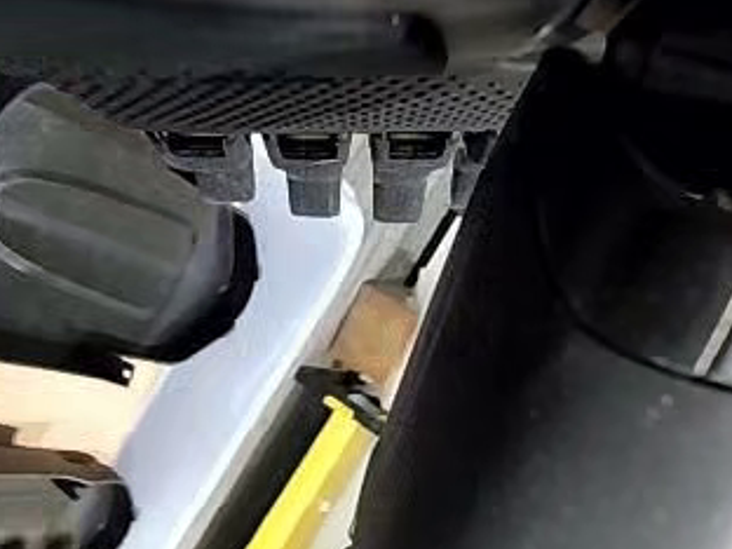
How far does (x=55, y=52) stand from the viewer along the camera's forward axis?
67mm

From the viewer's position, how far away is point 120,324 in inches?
17.26

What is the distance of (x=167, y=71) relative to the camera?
0.236 ft

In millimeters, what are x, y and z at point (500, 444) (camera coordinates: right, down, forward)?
(14, 17, 72)

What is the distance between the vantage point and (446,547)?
0.261 ft

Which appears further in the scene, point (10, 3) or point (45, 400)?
point (45, 400)

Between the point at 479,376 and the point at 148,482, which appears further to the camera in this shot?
the point at 148,482

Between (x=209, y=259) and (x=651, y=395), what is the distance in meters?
0.43

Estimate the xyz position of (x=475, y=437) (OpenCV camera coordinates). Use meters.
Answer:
(0.011, 0.017, 0.073)

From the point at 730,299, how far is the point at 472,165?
0.09 metres

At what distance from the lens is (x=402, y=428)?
0.278ft

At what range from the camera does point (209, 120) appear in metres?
0.10

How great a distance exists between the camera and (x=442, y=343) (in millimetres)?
77

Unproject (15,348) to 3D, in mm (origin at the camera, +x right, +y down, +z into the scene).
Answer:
(-192, 41, 394)

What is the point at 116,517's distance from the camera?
0.55m

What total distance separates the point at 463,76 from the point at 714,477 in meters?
0.05

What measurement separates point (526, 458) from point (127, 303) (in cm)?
39.5

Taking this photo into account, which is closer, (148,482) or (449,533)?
(449,533)

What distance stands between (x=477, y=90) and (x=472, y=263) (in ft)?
0.08

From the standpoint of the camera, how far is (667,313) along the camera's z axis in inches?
2.46

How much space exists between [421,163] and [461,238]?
6.9 cm
